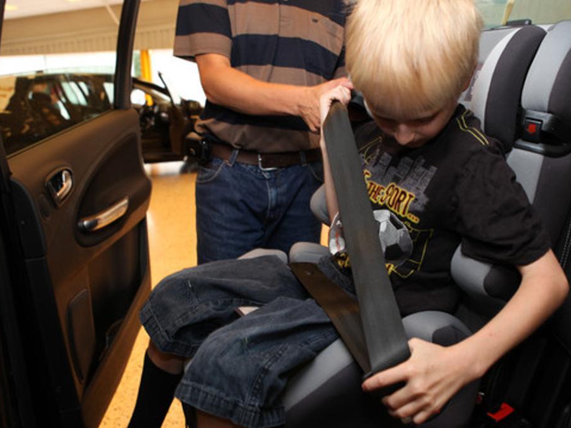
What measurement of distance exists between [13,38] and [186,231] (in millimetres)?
1842

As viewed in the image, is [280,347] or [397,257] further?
[397,257]

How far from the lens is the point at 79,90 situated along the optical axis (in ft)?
6.11

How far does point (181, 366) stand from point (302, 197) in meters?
0.59

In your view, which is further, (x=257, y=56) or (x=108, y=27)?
(x=108, y=27)

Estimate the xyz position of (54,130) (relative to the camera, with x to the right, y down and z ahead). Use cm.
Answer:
(-59, -21, 147)

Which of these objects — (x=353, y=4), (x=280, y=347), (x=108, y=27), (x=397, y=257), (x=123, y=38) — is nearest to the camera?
(x=280, y=347)

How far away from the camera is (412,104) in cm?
82

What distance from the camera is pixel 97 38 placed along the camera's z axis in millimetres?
4990

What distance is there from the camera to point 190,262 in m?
2.91

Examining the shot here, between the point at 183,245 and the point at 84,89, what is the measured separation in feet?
4.56

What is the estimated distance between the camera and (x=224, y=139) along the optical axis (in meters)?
1.36

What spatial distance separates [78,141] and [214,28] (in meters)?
0.43

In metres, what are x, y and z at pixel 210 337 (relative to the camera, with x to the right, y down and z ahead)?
(-0.11, 0.18, 0.82)

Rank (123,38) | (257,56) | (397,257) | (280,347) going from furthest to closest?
(123,38) > (257,56) > (397,257) > (280,347)

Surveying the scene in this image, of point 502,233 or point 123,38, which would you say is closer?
point 502,233

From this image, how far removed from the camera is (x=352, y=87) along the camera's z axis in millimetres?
996

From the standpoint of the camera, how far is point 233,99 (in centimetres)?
124

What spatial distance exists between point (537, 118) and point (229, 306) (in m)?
0.59

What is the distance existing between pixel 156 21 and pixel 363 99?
309 inches

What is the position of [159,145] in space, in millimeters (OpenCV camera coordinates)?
(-1097, -598, 4983)

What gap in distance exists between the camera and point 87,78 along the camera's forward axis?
195 centimetres

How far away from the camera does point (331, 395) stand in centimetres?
80
